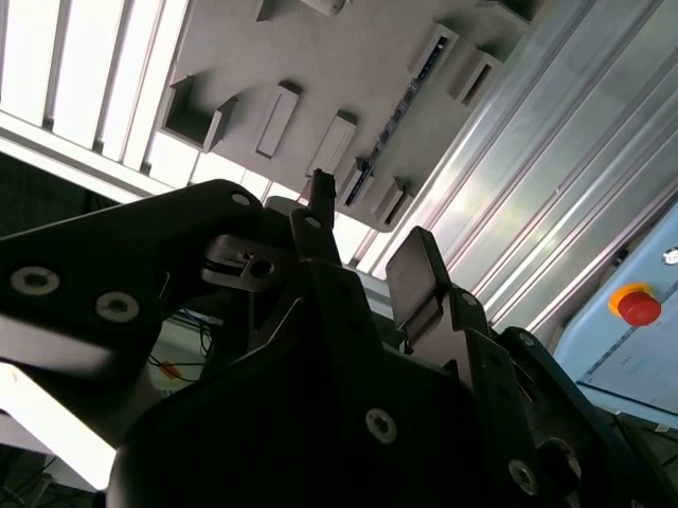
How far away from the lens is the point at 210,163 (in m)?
0.348

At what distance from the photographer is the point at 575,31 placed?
290 millimetres

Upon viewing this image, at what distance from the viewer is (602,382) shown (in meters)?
0.420

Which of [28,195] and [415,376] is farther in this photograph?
[28,195]

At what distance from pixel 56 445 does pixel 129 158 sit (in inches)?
12.83

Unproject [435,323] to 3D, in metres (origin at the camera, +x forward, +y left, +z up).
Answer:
(0.118, -0.028, -0.020)

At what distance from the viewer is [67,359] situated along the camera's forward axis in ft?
0.203

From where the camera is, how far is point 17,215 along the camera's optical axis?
1293 mm

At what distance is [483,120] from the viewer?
1.060ft

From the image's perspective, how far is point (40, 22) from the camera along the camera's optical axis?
0.964 ft

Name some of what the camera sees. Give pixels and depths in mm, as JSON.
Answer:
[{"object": "plate", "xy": [350, 62], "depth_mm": 297}, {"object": "thin dark strip", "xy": [404, 101], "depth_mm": 305}, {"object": "red button", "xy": [638, 307], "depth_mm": 348}]

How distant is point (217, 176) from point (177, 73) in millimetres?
84

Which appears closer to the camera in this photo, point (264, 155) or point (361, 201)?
point (264, 155)

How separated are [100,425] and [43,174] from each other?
4.720ft

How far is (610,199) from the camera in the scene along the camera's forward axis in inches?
13.98

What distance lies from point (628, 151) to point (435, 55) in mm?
186

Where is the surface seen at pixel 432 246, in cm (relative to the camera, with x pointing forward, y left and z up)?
(14.4, -3.3, 0.2)

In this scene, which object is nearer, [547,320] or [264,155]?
[264,155]
